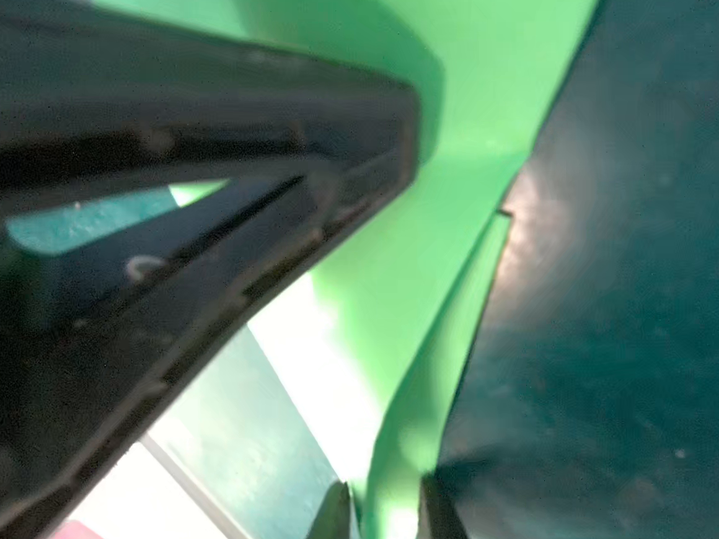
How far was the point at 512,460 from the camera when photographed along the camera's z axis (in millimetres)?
78

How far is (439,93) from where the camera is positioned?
0.060m

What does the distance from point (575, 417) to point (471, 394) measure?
0.059 ft

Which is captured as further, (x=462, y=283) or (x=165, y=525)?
(x=165, y=525)

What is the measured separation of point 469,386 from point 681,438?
0.033 metres

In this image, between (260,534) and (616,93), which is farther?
(260,534)

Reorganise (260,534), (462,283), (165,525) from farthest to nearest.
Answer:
(165,525) → (260,534) → (462,283)

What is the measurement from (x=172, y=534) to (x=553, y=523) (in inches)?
8.19

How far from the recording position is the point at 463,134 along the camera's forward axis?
0.196ft

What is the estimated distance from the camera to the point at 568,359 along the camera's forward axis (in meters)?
0.064

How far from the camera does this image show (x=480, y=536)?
3.60 inches

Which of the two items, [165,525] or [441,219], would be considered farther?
[165,525]

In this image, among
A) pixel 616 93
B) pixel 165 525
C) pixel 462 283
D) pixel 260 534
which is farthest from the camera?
pixel 165 525

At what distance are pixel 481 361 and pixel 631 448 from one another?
0.085 ft

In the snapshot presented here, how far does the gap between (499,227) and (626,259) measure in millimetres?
17

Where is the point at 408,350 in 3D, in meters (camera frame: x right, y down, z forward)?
(0.010, 0.015, 0.080)

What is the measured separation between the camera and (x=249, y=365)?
0.118 metres

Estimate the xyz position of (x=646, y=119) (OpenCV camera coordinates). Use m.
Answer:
(0.034, -0.017, 0.048)

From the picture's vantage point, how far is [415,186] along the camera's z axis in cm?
6.7

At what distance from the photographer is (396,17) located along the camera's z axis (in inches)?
2.32

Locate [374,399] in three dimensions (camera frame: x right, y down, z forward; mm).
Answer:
(4, 27, 91)

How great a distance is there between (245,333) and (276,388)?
0.054 ft

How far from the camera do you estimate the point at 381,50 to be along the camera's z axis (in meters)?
0.062
